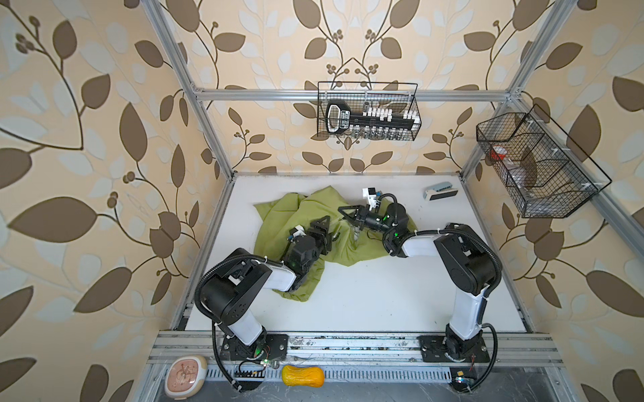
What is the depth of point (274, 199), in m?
1.082
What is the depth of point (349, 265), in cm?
91.4
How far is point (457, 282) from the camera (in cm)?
54.5
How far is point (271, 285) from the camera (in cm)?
59.2
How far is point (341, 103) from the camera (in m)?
0.821
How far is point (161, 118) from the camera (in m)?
0.790
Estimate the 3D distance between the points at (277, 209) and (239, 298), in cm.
57.8
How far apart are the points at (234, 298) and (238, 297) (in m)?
0.008
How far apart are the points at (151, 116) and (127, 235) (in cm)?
36.2
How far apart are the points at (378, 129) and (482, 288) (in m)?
0.591
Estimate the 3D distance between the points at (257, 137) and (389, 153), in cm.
61.3
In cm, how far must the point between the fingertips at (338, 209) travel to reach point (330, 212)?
3.7
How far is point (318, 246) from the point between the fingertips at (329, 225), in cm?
12.5
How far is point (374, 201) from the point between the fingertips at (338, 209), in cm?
12.7
